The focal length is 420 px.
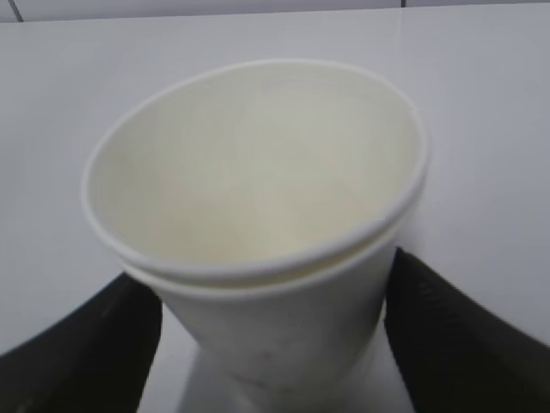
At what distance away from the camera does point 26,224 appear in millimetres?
209

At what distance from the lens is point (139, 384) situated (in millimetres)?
103

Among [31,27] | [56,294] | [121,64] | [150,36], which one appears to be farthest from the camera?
[31,27]

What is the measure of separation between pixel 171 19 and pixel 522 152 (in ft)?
1.086

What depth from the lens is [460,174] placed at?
0.191 metres

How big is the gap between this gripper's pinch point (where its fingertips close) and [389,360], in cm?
4.7

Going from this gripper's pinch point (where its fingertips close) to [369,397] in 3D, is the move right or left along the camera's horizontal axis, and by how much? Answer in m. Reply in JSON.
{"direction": "right", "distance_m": 0.029}

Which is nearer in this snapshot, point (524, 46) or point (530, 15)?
point (524, 46)

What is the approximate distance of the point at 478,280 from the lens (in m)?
0.150

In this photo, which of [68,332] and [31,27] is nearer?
[68,332]

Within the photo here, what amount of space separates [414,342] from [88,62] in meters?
0.345

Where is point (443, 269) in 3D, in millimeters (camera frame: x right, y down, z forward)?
(61, 29, 155)

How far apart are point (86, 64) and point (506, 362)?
14.49 inches

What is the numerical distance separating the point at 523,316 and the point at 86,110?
277 millimetres

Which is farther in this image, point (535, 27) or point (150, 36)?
point (150, 36)

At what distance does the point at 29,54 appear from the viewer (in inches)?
15.19

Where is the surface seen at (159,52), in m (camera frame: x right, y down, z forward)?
(-0.096, -0.113, 0.347)

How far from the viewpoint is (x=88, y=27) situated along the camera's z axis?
16.54 inches

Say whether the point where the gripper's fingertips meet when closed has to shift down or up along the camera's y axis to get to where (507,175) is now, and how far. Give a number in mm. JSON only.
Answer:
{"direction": "up", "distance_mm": 32}

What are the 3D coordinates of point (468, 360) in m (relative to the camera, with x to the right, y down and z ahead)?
(0.035, 0.031, 0.077)

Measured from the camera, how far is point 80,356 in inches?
2.86

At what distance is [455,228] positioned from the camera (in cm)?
16.8

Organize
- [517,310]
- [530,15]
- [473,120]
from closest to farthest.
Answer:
[517,310] < [473,120] < [530,15]

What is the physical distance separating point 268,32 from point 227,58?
0.051m

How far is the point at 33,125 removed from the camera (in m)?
0.286

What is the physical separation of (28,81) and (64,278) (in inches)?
9.13

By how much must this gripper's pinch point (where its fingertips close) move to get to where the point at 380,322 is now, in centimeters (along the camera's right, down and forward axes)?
(3.6, 1.8, 2.0)
